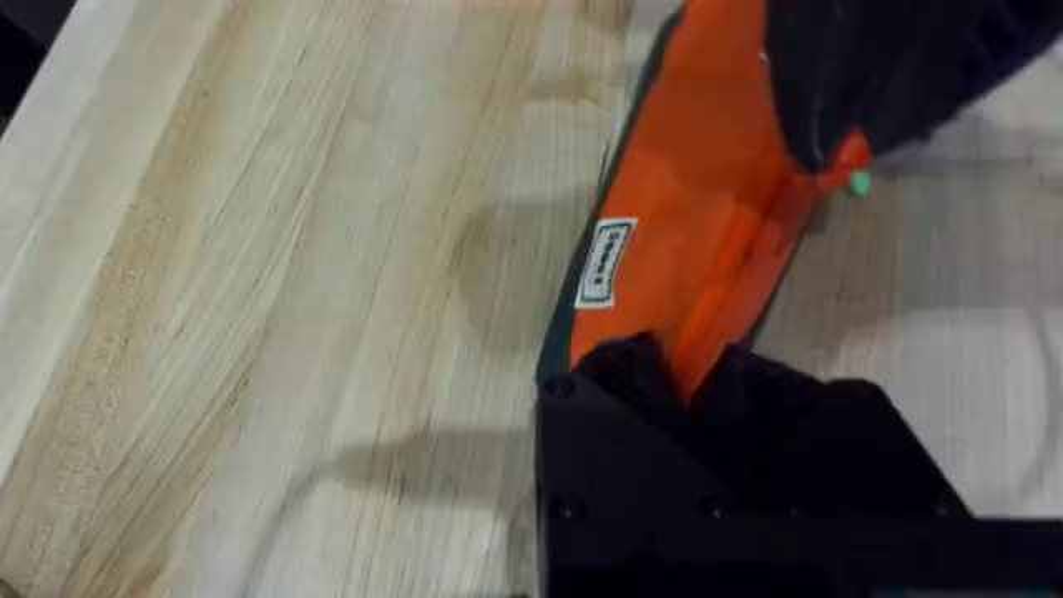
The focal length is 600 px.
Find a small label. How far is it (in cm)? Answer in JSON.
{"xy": [615, 230], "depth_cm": 21.8}
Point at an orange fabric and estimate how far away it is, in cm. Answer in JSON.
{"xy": [715, 190], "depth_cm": 19.5}
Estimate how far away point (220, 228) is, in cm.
29.7
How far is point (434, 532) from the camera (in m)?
0.25
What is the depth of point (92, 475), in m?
0.26
